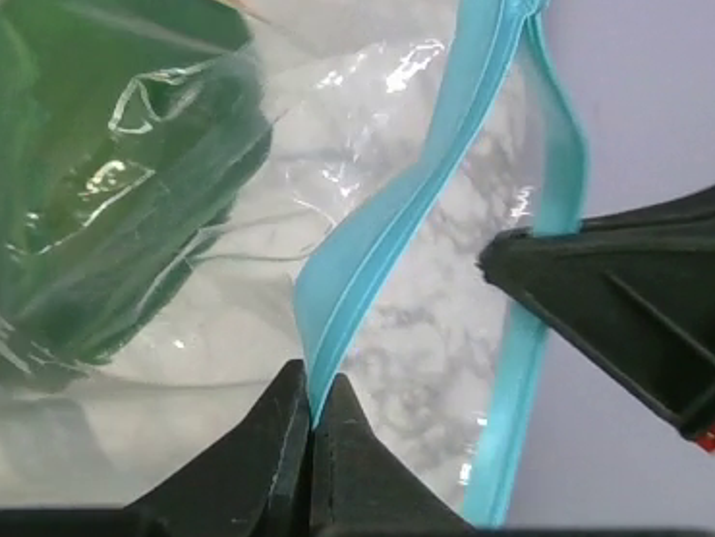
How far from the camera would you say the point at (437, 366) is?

758 millimetres

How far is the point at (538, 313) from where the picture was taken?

240 millimetres

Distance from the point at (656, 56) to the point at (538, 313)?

707 millimetres

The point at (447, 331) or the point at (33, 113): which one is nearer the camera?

the point at (33, 113)

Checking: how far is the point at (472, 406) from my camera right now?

822 millimetres

